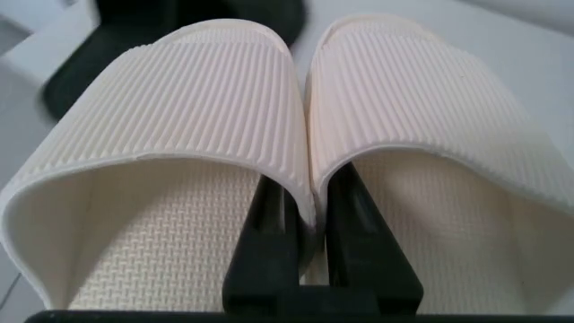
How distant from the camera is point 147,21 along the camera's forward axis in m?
0.35

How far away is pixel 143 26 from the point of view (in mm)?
349

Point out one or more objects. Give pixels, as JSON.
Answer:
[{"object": "white slippers", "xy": [296, 117]}]
